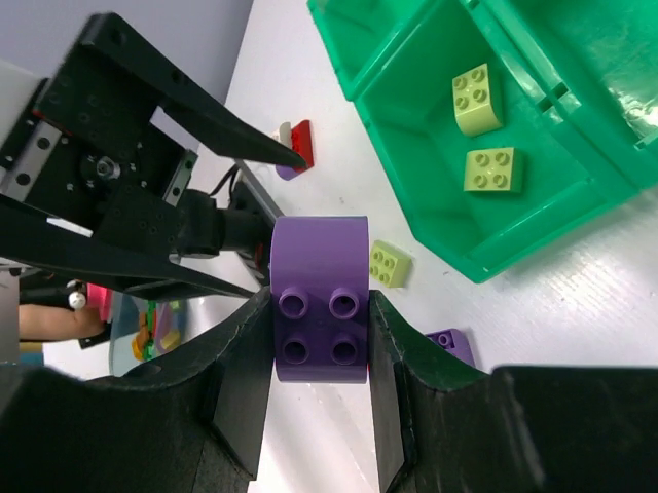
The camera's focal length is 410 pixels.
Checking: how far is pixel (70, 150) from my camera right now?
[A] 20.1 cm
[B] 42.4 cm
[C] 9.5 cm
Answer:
[A] 20.1 cm
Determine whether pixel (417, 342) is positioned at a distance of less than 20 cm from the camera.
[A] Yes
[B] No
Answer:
[A] Yes
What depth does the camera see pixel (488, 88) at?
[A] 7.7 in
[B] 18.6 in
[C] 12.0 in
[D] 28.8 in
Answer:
[C] 12.0 in
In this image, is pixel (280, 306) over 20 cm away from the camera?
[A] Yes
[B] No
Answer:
[B] No
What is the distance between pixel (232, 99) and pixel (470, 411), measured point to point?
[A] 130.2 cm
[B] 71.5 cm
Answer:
[B] 71.5 cm
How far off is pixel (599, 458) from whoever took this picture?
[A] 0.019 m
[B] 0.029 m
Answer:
[B] 0.029 m
